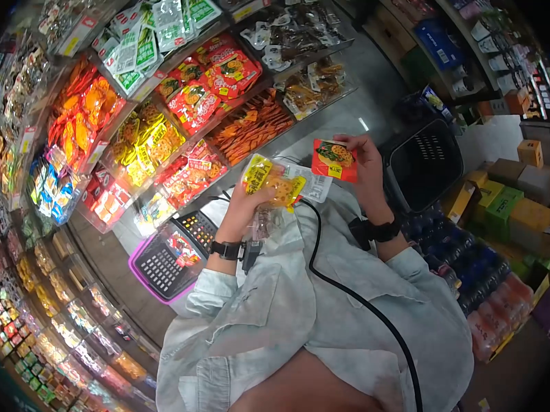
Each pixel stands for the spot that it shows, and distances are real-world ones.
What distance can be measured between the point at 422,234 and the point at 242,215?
4.110ft

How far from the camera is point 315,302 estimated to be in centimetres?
24.7

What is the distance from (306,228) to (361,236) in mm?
118

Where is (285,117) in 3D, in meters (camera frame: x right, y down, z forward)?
(0.041, -0.326, 0.728)

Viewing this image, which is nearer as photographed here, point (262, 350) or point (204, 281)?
point (262, 350)

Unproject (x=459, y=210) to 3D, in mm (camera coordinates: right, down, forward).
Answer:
(1210, 17, 983)

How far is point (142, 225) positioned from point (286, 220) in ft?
2.561

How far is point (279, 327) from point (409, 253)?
0.302 meters

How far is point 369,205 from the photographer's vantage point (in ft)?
1.217

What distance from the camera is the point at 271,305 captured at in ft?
0.883

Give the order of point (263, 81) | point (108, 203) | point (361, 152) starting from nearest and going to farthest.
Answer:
point (361, 152) → point (263, 81) → point (108, 203)

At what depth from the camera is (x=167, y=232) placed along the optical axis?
4.976 ft

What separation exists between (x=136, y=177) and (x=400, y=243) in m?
0.820

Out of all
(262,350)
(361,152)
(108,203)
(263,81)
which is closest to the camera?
(262,350)

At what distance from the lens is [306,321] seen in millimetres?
221

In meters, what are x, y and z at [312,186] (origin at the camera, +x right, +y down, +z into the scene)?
(0.072, -0.037, 0.401)

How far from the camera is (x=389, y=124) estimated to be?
1.222 m

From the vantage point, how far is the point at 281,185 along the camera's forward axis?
387 millimetres

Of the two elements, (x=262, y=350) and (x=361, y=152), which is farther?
(x=361, y=152)

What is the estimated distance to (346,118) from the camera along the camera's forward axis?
4.164 feet

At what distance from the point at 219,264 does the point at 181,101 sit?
0.472 metres

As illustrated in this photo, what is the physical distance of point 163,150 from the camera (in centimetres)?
60.6
